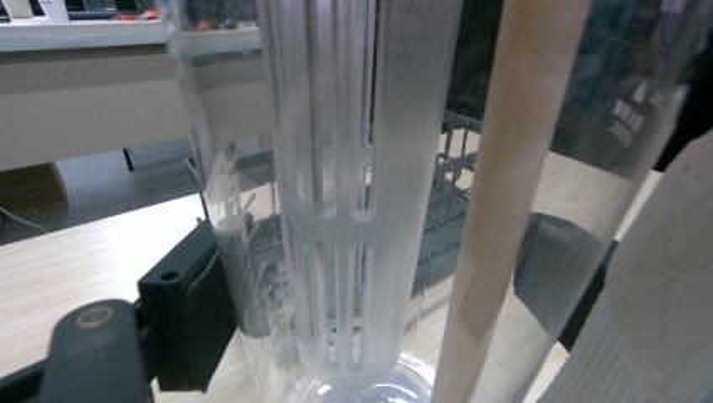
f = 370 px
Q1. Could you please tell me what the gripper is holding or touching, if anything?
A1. A clear, transparent container

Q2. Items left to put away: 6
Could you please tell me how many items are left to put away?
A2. 6 items

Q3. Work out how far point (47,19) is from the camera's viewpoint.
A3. 45.8 inches

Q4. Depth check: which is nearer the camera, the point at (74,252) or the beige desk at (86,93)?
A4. The point at (74,252)

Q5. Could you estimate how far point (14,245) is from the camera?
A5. 12.7 inches

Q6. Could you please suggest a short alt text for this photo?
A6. A clear container with a frosted slotted tube and a wooden stick inside, seen up close above a light wooden surface.

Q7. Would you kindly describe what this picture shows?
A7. A close-up view shows a transparent container with a frosted slotted tube and a light brown stick, with a dark rack on a pale wooden table behind it and a black gripper part at the left.

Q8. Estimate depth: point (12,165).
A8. 48.3 inches

